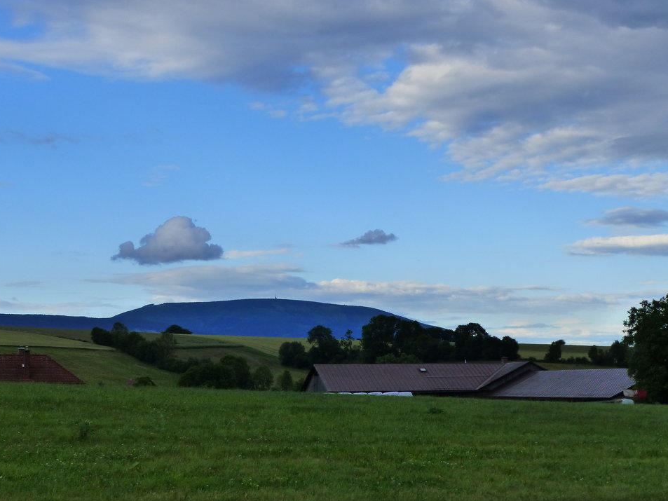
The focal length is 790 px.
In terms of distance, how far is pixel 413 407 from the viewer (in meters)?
38.2

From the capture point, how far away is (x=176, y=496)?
1815 cm

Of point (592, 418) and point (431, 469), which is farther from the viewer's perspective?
point (592, 418)

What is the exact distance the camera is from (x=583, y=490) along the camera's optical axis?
20.1 metres

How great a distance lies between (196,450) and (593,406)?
28499 millimetres

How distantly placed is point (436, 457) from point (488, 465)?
1.75m

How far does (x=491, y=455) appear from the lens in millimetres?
25026

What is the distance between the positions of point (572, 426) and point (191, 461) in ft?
58.5

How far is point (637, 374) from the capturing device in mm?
79358

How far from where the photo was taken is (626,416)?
1515 inches

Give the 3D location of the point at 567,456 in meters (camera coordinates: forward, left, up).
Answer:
(25.27, -7.47, -6.60)

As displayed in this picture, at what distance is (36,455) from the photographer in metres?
22.2

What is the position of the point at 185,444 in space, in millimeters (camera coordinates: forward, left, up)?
(24707, 4627, -6050)

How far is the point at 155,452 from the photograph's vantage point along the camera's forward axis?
76.0 ft

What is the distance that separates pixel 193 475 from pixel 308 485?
9.95 ft

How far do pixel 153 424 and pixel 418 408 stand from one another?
47.1ft

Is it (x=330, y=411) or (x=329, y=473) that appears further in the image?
(x=330, y=411)

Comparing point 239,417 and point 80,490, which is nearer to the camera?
point 80,490

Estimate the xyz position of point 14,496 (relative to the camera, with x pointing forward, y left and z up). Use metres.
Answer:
(17.68, 7.11, -5.47)

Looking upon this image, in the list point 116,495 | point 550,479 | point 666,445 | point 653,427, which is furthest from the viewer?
point 653,427

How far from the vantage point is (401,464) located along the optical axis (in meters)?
22.8

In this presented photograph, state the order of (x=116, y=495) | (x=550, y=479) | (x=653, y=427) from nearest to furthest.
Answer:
(x=116, y=495) < (x=550, y=479) < (x=653, y=427)

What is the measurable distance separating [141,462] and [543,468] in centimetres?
1149
